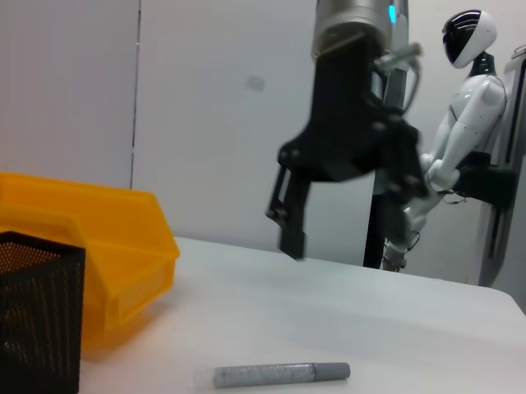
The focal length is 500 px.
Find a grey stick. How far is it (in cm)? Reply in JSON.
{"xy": [281, 375], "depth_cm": 40.2}
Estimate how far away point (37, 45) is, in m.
0.602
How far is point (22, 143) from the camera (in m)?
0.598
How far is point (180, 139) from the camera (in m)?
0.823
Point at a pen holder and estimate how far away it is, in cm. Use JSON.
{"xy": [37, 312], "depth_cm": 31.3}
